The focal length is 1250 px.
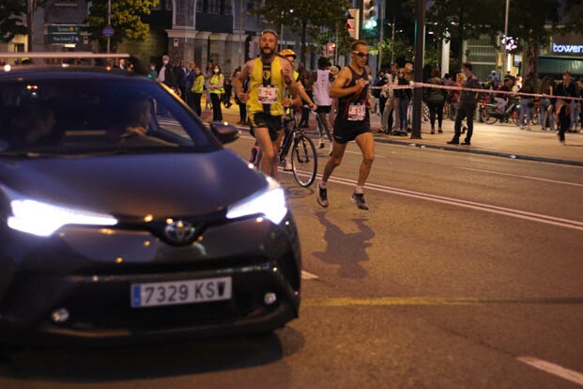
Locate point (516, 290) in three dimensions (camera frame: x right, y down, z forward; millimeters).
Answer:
(1567, 669, 8707)

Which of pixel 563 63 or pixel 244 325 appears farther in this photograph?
pixel 563 63

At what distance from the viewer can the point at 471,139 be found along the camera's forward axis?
3117cm

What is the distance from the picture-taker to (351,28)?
3175 centimetres

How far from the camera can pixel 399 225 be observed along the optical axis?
12244mm

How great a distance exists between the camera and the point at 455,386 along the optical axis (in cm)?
605

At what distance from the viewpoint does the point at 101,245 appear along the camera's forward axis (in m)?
5.95

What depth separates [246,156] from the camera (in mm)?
22012

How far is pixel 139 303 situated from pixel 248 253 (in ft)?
2.01

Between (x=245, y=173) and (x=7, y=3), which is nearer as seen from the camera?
(x=245, y=173)

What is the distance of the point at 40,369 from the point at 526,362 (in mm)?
2511

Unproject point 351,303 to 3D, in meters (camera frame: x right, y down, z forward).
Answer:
(0.39, 0.70, 8.10)

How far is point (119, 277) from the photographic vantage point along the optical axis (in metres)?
5.94

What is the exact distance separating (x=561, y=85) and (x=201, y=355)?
102ft

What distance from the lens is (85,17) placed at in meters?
71.8

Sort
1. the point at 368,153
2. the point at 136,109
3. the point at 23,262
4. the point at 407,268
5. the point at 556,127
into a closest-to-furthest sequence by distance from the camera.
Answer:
1. the point at 23,262
2. the point at 136,109
3. the point at 407,268
4. the point at 368,153
5. the point at 556,127

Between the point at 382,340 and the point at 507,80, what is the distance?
38843 millimetres

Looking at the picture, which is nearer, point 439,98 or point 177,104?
point 177,104

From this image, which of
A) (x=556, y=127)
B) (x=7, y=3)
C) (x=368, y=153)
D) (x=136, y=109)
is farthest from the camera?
(x=7, y=3)

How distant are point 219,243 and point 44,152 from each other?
4.56ft

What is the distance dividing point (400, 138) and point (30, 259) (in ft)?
81.1

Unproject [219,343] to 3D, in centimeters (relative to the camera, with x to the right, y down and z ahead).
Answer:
(-40, 82, 691)

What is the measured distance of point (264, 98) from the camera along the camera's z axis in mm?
14252
